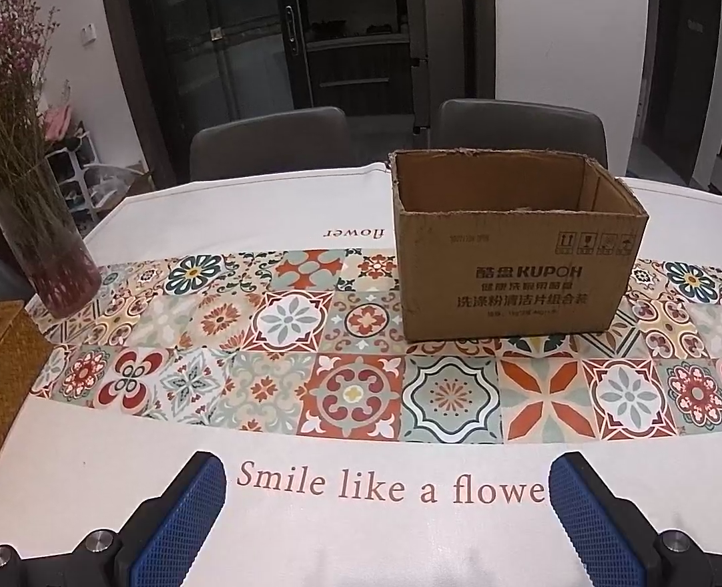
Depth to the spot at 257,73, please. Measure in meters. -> Estimated at 1.568 m.
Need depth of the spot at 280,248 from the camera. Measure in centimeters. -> Maybe 60.1 cm.
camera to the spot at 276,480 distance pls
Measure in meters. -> I'd estimate 0.322 m.
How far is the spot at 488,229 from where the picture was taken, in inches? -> Approximately 12.9 in.
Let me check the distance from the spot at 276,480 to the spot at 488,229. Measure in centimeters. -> Best guess: 27.9 cm.
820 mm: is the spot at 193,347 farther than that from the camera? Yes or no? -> no
